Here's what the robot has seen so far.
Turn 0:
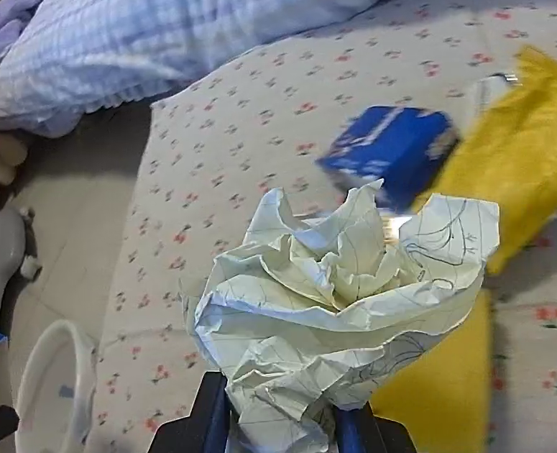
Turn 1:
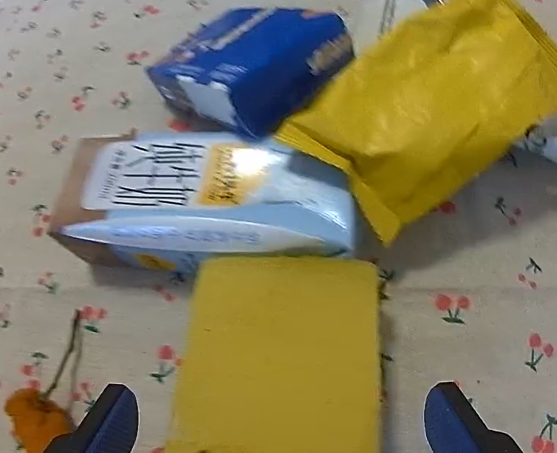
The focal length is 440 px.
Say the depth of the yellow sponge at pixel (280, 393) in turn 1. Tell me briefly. Around 0.124 metres.
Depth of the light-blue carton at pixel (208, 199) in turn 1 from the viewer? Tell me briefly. About 0.158 metres from the camera.
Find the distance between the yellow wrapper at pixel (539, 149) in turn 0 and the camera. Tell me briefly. Roughly 0.191 metres from the viewpoint.
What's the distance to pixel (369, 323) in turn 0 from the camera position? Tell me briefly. Estimated at 0.093 metres.
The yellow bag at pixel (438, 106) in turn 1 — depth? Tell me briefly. Around 0.143 metres.
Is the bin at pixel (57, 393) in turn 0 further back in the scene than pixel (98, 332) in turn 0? No
